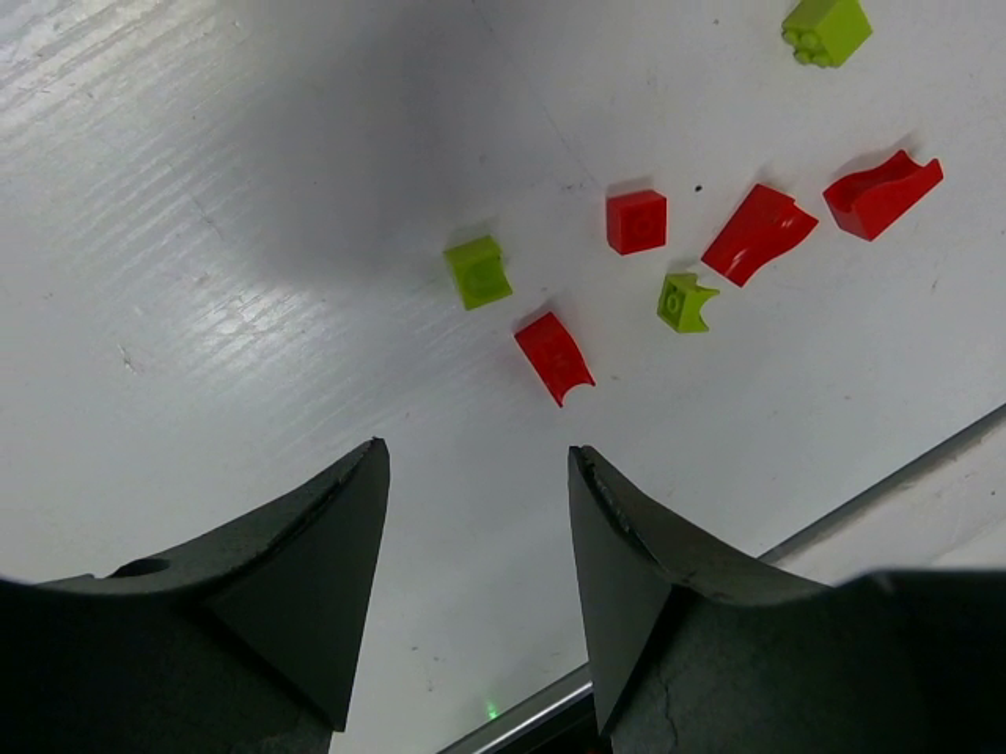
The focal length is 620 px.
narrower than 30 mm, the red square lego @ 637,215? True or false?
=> True
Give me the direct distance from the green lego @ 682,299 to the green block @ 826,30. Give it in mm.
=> 87
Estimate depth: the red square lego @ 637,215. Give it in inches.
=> 7.6
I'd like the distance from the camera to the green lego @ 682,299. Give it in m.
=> 0.214
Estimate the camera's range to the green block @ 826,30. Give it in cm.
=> 17.4
